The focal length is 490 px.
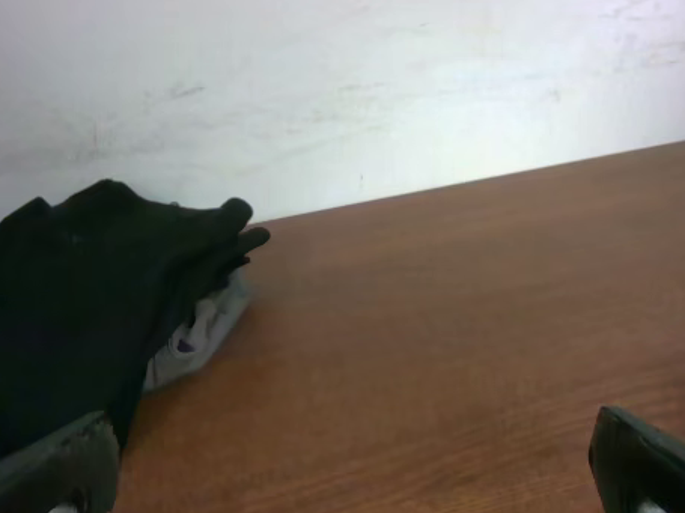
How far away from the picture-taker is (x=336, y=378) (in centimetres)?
36.2

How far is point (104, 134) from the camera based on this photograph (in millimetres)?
555

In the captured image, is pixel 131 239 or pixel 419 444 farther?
pixel 131 239

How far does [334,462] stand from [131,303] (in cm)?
20.0

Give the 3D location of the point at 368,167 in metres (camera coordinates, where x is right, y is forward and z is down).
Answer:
(0.033, 0.627, -0.113)

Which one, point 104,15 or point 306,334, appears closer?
point 306,334

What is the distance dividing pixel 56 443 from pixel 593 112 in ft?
2.367

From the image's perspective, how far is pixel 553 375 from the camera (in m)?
0.333

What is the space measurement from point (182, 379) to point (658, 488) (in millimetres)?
362

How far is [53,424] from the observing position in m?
0.316

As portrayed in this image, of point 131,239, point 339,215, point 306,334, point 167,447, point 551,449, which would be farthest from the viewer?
point 339,215

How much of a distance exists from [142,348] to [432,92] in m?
0.441

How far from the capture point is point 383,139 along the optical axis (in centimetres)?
61.3

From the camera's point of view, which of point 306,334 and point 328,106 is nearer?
point 306,334

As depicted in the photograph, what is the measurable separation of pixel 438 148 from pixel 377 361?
0.356 metres

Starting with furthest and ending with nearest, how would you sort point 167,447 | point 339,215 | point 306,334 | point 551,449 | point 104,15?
point 339,215
point 104,15
point 306,334
point 167,447
point 551,449

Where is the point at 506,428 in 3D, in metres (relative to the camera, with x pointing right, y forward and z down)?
(0.103, 0.300, 0.108)

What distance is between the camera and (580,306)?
394 mm

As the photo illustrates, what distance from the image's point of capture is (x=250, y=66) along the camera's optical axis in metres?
0.550

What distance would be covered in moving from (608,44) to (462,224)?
1.037ft

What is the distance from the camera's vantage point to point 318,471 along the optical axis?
293 mm

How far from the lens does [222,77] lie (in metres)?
0.550

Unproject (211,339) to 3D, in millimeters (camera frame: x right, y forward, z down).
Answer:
(-108, 407, 69)
